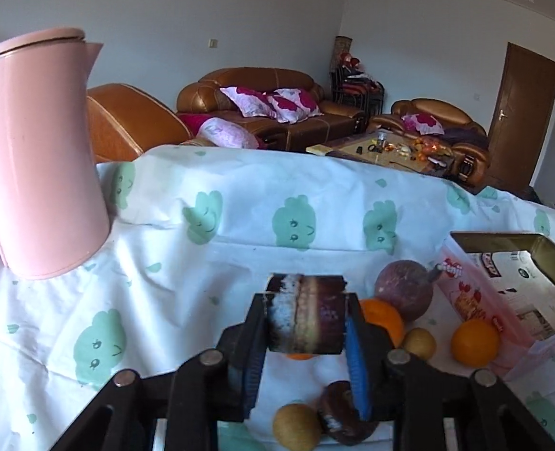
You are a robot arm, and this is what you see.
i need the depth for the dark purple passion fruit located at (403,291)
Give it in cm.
19.4 cm.

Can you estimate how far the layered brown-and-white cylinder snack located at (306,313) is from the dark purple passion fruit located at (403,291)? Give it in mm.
122 mm.

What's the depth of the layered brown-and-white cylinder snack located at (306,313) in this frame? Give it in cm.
10.4 cm.

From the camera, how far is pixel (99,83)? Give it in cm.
170.5 cm.

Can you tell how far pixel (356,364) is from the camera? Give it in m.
0.079 m.

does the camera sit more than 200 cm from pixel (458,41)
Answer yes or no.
Yes.

